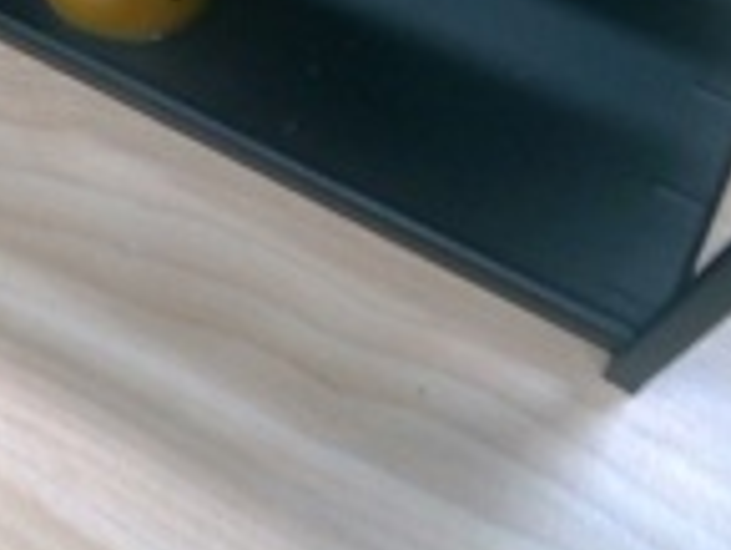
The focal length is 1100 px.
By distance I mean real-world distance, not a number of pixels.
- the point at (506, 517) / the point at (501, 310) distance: 5.8cm
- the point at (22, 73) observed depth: 33.3cm
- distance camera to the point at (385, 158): 33.1cm
